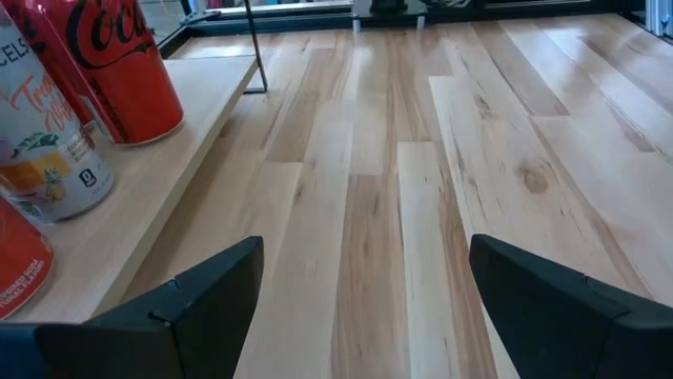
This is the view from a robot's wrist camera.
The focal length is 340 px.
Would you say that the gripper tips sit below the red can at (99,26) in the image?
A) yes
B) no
A)
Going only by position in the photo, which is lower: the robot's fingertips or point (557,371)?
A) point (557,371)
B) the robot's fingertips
A)
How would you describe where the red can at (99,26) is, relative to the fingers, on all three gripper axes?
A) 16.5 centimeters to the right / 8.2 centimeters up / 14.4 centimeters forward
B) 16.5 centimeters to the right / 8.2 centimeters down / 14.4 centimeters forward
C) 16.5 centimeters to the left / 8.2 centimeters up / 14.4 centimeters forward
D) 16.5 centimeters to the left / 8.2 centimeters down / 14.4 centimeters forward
C)
